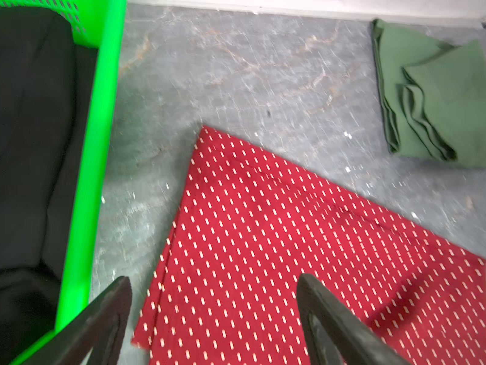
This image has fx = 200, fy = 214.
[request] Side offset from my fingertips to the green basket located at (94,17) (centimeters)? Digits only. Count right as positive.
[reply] -13.7
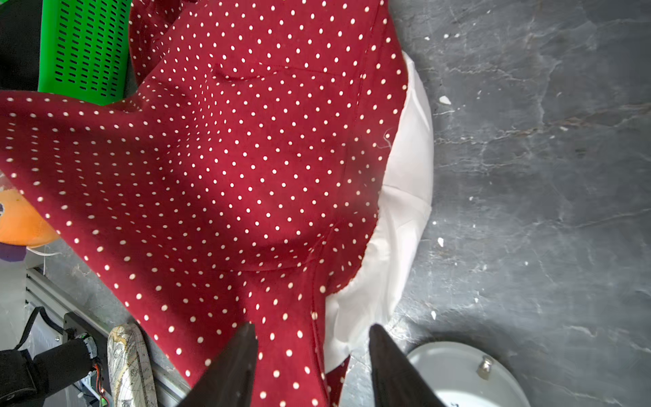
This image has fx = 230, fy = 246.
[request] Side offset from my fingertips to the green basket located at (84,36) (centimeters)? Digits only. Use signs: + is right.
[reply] -28.4
